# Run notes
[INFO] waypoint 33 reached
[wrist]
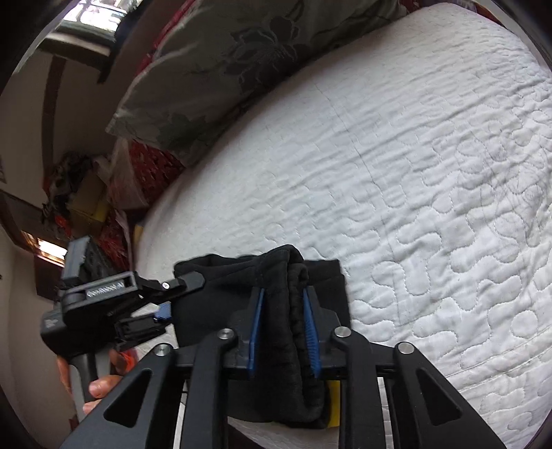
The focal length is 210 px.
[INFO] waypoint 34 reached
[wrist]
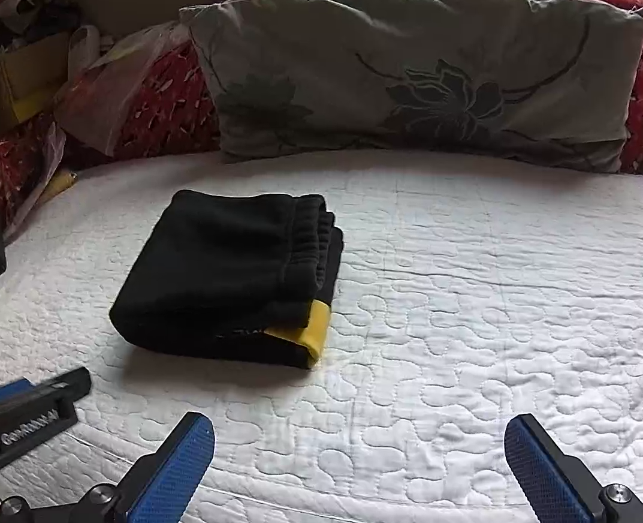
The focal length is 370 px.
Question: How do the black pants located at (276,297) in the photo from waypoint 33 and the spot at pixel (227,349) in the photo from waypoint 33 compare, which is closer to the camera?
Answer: The spot at pixel (227,349) in the photo from waypoint 33.

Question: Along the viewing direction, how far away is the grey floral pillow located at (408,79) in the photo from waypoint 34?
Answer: 43.6 cm.

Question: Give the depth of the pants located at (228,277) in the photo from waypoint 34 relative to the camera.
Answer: 24.7 cm.

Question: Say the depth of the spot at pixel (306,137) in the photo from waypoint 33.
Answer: 21.6 cm.

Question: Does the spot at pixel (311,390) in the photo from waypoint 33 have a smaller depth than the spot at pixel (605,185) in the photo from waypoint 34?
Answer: Yes.

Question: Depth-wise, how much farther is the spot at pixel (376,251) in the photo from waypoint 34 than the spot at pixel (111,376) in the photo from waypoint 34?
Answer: 6.5 cm.

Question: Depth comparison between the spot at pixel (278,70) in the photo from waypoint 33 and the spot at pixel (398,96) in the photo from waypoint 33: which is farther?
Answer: The spot at pixel (278,70) in the photo from waypoint 33.

